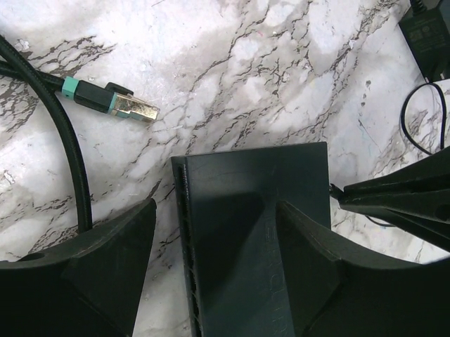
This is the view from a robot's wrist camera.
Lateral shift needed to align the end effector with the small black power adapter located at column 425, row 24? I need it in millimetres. 184 to the right
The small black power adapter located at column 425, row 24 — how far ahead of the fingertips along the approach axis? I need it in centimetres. 17.6
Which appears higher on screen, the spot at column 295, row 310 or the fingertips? the fingertips
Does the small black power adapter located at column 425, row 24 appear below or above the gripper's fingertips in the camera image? above
